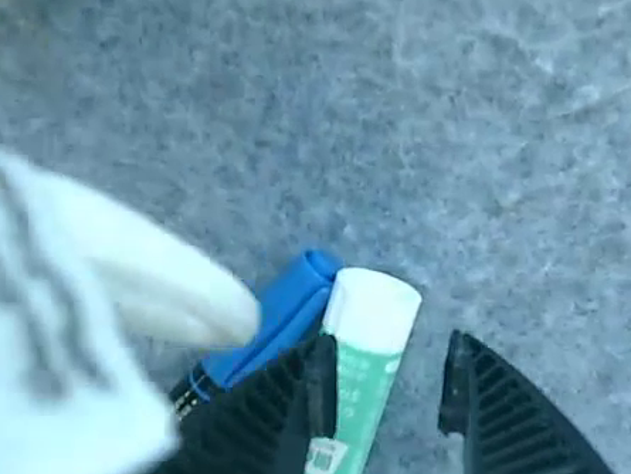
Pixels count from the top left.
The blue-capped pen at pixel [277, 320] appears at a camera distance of fifteen centimetres.
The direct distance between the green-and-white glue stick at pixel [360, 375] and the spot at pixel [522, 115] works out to seven centimetres.
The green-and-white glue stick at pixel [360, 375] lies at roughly fourteen centimetres from the camera.
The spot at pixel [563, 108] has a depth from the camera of fourteen centimetres.
